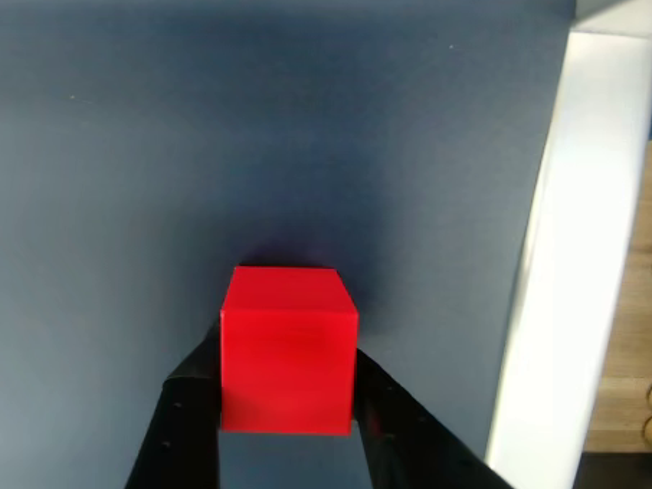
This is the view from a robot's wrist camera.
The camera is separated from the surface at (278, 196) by 0.132m.
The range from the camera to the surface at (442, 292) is 0.155m.
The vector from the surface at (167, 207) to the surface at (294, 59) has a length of 0.071m.
